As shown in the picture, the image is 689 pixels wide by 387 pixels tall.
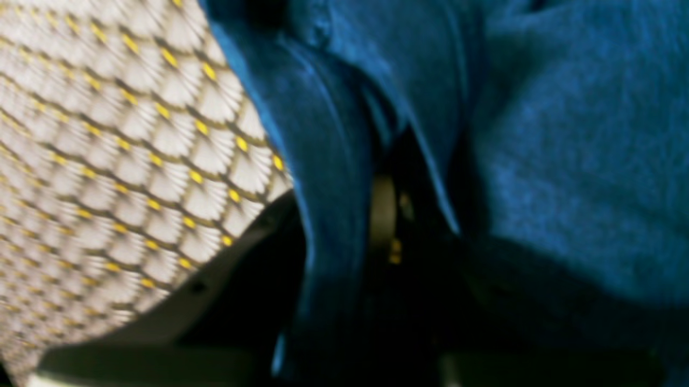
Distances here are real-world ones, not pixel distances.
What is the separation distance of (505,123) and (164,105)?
0.16m

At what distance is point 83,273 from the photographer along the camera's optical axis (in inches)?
8.30

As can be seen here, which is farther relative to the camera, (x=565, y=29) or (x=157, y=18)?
(x=157, y=18)

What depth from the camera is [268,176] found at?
13.6 cm

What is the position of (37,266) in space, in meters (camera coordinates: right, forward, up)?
(-0.256, 0.235, -0.057)

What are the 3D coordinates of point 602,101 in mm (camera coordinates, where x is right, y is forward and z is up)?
(69, 79, 26)

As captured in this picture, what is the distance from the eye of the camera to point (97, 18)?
0.15 m

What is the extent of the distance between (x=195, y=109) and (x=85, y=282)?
17.5 cm

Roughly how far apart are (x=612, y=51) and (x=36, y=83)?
292mm

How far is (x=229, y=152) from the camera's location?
0.14m

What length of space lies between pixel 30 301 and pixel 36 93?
0.644ft

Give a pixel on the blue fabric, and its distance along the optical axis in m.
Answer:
(565,162), 0.083 m

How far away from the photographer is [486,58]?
87 mm

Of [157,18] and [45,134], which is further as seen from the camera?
[45,134]

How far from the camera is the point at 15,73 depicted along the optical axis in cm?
18.8

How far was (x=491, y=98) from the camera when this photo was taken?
0.09m

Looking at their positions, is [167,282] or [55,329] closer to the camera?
[167,282]

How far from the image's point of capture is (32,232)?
226mm
